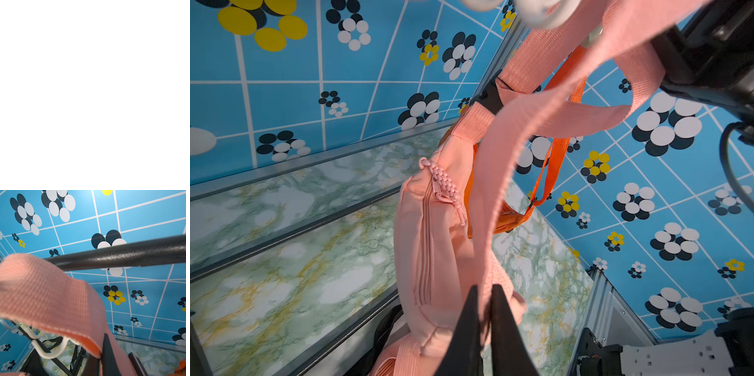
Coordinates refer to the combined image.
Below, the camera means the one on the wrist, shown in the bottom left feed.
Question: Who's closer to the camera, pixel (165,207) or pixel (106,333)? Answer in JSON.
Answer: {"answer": "pixel (106,333)"}

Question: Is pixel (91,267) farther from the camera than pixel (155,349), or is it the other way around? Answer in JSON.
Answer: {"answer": "pixel (155,349)"}

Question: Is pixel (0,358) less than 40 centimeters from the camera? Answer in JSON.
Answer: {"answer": false}

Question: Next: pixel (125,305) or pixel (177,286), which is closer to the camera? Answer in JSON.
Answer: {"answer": "pixel (177,286)"}

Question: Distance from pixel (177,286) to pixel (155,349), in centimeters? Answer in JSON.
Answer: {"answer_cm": 33.0}

